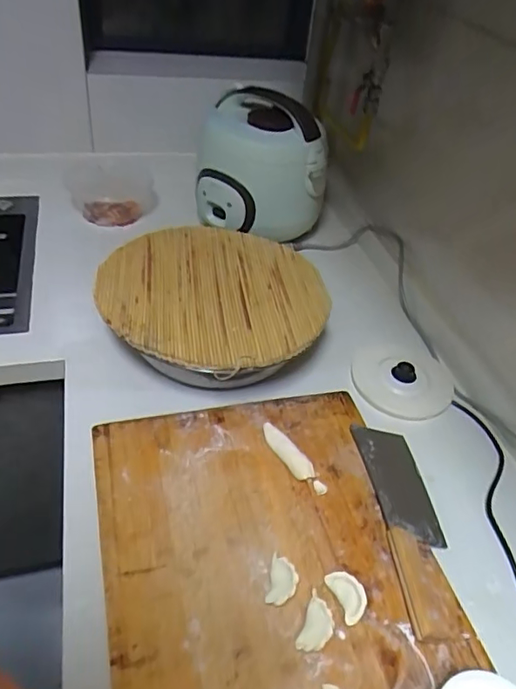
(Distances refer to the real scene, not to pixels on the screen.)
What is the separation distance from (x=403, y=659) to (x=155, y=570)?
0.846 feet

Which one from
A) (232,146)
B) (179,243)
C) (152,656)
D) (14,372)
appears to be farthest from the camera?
(232,146)

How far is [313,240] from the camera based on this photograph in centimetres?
109.8

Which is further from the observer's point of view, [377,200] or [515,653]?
[377,200]

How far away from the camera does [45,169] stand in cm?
111.1

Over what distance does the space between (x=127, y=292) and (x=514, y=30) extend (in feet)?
2.47

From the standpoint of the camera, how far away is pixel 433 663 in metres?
0.51

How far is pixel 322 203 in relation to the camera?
1033 mm

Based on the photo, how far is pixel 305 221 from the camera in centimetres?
106.3

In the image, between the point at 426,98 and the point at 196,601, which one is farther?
the point at 426,98

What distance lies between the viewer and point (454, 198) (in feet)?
3.43

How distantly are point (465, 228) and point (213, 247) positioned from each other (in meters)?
0.55

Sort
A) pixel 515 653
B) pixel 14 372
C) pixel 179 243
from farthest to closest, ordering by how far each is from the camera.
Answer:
pixel 179 243 → pixel 14 372 → pixel 515 653

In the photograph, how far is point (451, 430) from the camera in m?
0.75

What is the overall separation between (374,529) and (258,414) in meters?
0.21

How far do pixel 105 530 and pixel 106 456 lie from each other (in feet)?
0.31

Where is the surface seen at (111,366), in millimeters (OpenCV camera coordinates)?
(-219, 33, 789)

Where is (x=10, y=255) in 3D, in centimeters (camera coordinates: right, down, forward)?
(-52.9, -19.1, 113.4)

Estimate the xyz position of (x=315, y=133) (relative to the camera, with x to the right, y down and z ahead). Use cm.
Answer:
(9.9, -36.0, 90.0)

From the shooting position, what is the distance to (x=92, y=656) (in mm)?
544

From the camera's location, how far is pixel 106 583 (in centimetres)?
53.5

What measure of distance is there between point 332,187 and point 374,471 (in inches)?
22.52

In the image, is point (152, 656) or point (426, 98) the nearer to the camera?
point (152, 656)
